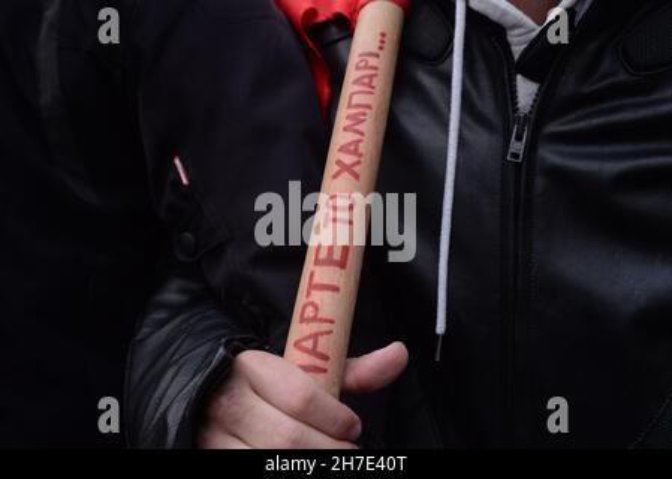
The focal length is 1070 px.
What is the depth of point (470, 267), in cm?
95.6
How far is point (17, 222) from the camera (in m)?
1.095
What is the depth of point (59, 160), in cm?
107.7
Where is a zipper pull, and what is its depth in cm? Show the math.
Pixel: (518, 138)
Opposite edges: (514, 162), (523, 114)
Size in the image = √((523 - 514)² + (162 - 114)²) = 49 px
True size ≈ 4.2 cm
Depth = focal length · true size / size in the image = 1070 · 4.2 / 49 = 91.7 cm
